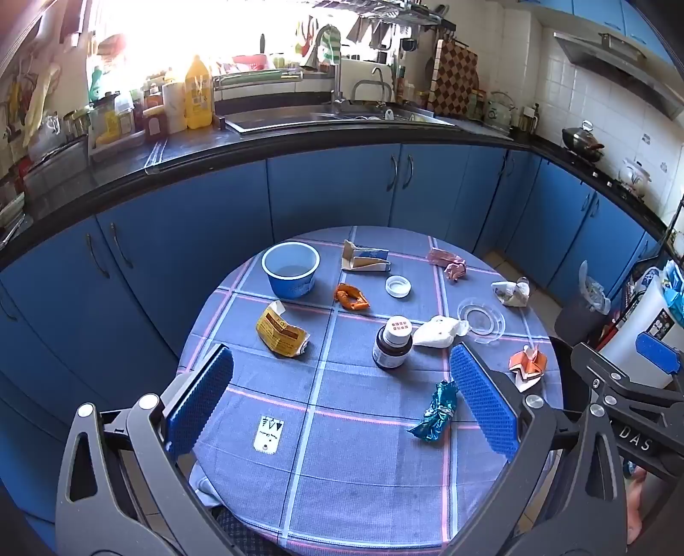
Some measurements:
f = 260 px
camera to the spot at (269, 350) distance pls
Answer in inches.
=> The camera is 13 in from the spot at (269, 350).
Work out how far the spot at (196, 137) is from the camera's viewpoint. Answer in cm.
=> Around 51 cm.
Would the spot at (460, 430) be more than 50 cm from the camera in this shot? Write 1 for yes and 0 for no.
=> 0
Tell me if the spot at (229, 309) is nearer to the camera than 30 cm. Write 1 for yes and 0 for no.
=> 0
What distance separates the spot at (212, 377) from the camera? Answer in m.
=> Its depth is about 0.09 m.
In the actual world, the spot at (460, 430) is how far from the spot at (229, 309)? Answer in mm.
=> 359 mm or so.
